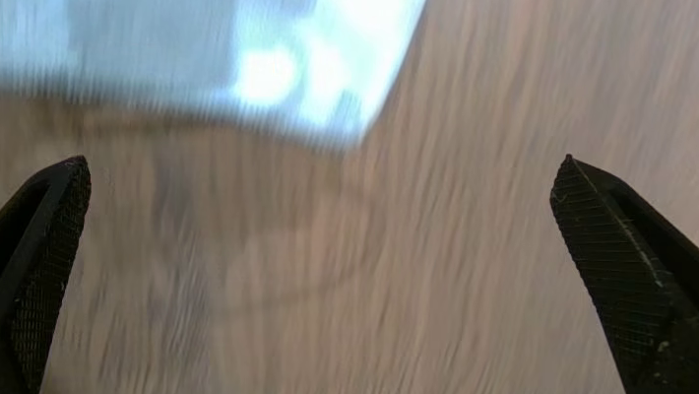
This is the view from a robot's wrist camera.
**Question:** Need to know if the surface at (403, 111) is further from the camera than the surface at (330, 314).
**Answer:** Nope

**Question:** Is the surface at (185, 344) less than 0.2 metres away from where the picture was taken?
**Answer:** Nope

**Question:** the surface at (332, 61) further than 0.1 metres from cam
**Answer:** Yep

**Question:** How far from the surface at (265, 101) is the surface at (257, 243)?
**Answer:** roughly 0.083 metres

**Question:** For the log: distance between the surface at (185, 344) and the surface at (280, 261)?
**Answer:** Around 0.075 metres, point to point.

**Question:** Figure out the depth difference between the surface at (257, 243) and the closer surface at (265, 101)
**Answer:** That's about 0.047 metres.

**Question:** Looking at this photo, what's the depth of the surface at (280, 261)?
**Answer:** I'd say 0.341 metres.

